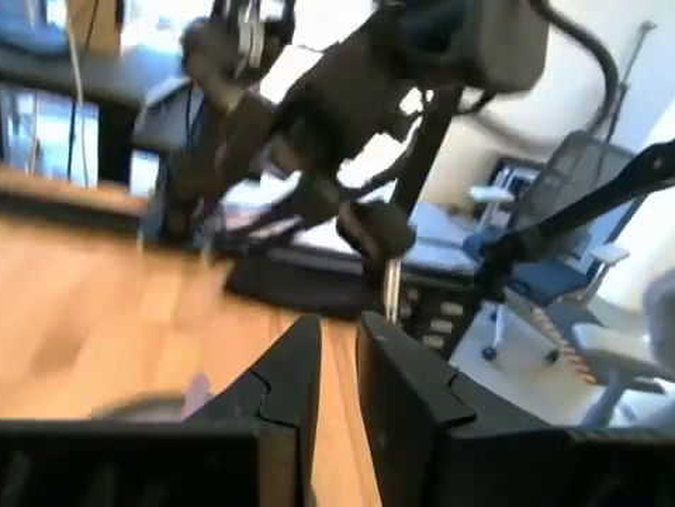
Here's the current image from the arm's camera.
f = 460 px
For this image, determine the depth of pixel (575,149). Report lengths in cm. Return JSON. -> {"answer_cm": 232.7}
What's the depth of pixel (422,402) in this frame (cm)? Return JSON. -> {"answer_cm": 6.7}
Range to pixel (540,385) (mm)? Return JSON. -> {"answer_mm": 2241}
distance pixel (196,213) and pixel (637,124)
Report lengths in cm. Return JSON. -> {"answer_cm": 363.0}
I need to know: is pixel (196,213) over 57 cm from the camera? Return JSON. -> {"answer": true}
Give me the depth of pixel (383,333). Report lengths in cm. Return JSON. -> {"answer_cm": 9.5}
